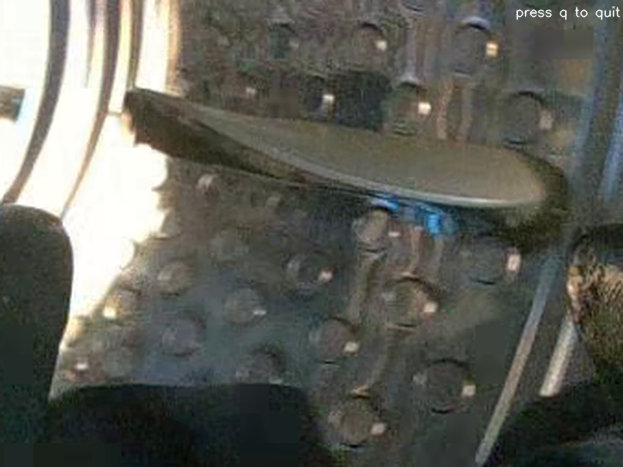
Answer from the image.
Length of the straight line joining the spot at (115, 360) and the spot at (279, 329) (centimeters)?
10.6
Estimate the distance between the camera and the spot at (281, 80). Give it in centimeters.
43.8
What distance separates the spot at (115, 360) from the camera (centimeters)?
43.3
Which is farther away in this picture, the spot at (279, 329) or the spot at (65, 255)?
spot at (279, 329)
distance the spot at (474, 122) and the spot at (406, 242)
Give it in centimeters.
6.0
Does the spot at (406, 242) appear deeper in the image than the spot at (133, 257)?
Nope
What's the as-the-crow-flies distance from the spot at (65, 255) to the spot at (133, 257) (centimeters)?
36.6
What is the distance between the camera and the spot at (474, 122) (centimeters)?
33.1
